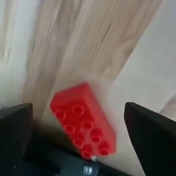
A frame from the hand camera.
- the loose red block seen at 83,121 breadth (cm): 3.6
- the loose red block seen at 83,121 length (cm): 6.3
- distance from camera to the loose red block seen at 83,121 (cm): 14.6
